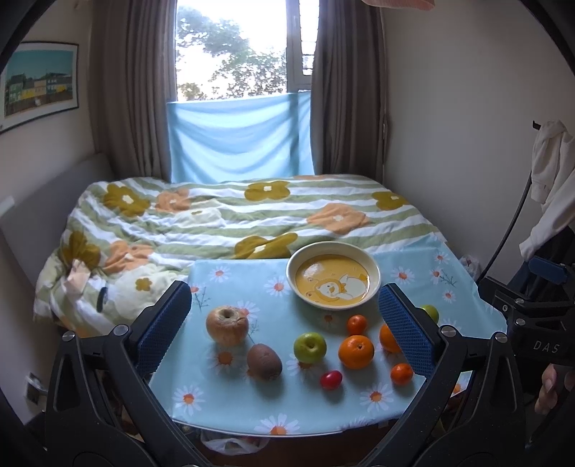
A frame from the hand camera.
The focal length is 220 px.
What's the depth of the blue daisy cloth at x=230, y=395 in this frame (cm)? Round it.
25 cm

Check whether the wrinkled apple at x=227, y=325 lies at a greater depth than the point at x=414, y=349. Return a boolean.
True

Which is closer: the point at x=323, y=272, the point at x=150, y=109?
The point at x=323, y=272

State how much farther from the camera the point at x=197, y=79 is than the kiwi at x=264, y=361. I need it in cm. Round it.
104 cm

